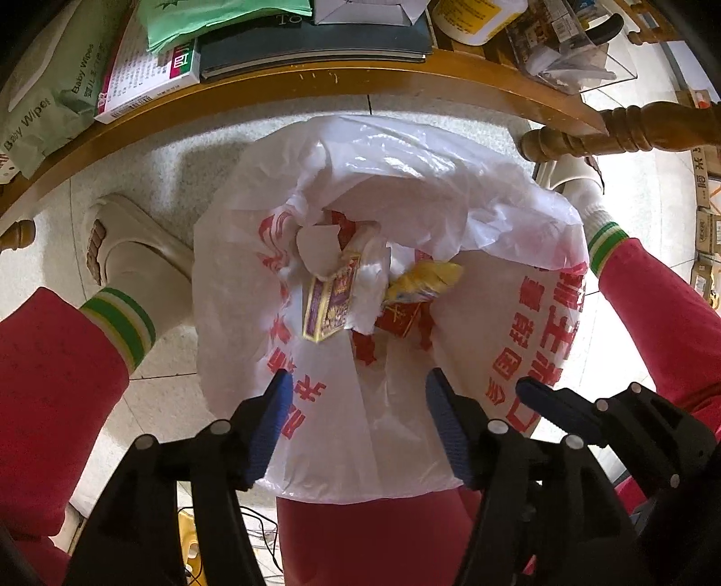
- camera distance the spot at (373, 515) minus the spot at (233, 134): -6.3 cm.
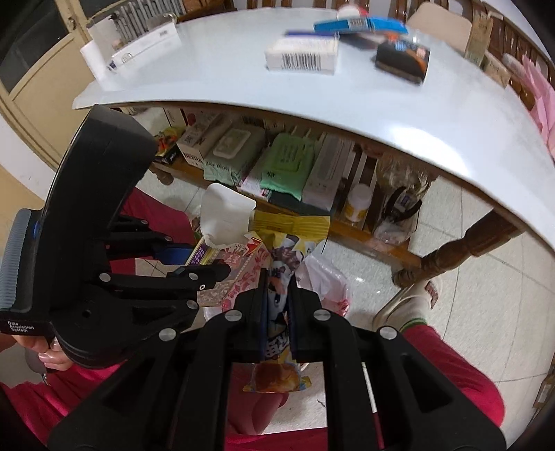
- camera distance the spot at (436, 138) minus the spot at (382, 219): -27.4 cm.
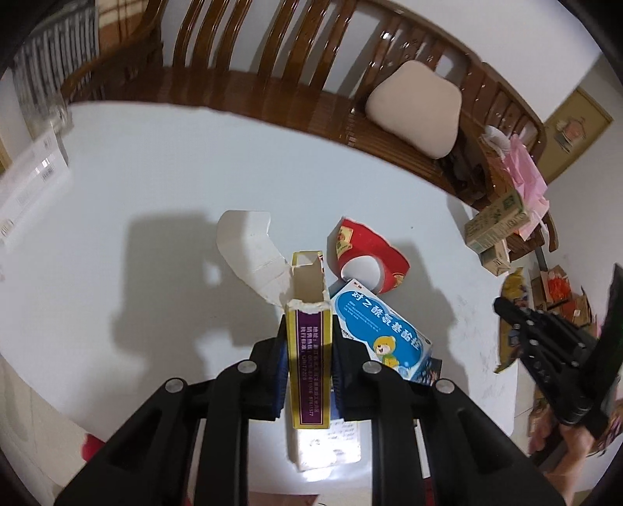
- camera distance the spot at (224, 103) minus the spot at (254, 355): 59.5 cm.
